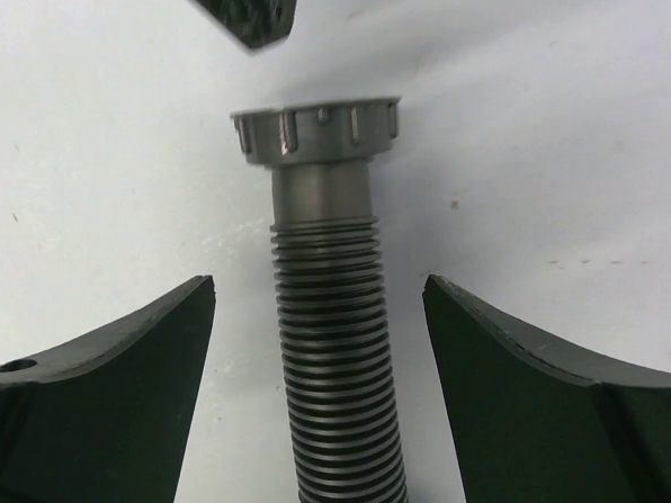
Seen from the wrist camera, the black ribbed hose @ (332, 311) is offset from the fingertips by 6 millimetres right.
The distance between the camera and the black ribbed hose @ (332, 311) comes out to 159 millimetres.
